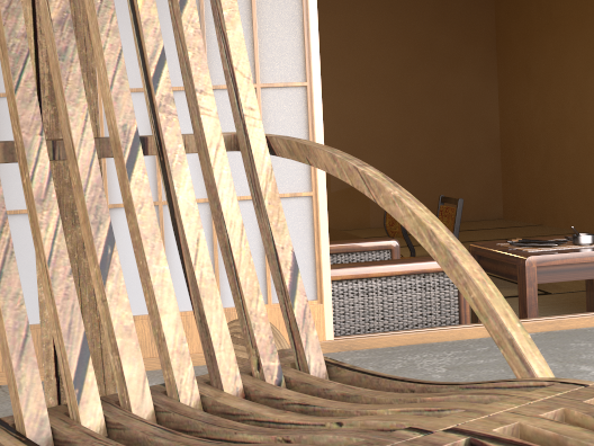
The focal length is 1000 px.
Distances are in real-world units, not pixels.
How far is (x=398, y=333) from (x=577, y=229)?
6.86 metres

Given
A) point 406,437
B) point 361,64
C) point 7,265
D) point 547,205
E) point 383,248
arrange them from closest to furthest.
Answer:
point 406,437
point 7,265
point 383,248
point 547,205
point 361,64

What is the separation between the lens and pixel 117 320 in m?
1.10

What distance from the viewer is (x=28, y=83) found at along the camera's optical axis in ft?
3.70

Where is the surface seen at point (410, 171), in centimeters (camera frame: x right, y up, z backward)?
(120, 55, -1057)

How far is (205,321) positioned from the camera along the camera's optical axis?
117 centimetres

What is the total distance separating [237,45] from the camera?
131cm

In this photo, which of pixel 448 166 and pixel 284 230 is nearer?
pixel 284 230

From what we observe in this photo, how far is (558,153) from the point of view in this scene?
940cm

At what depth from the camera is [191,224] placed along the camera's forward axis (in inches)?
47.1

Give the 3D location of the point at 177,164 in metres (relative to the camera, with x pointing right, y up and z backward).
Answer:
(-0.14, 0.07, -1.21)

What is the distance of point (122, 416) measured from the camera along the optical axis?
1.06 m

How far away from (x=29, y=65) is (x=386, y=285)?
2161mm

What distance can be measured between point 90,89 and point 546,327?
1.72 metres

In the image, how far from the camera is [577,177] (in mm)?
9047

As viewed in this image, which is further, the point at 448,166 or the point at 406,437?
the point at 448,166

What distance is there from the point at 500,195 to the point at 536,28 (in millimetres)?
1958

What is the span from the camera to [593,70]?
8.62 metres

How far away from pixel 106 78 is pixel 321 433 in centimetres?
54

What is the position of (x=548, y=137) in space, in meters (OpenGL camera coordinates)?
(2.44, 0.82, -9.58)

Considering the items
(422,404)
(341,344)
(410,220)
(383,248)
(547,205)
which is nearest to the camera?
(422,404)

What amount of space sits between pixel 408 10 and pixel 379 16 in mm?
328

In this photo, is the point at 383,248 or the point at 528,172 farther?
the point at 528,172
